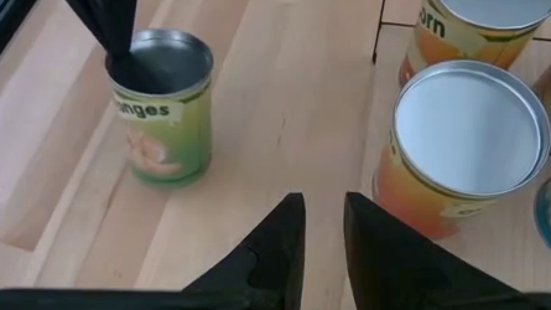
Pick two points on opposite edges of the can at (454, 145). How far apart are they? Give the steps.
Actual span ≈ 6.1 cm
Endpoints: (396, 105), (516, 189)
Span in the image = √((516 − 396)² + (189 − 105)²) = 146 px
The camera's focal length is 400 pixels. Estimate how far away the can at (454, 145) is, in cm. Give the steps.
Depth = focal length × actual span / span in the image = 400 × 6.1 / 146 = 16.7 cm
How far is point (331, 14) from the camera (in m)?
0.40
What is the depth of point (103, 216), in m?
0.33
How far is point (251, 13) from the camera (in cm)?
40.7
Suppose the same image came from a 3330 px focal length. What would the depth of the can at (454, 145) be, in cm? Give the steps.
Depth = focal length × actual span / span in the image = 3330 × 6.1 / 146 = 139.1 cm
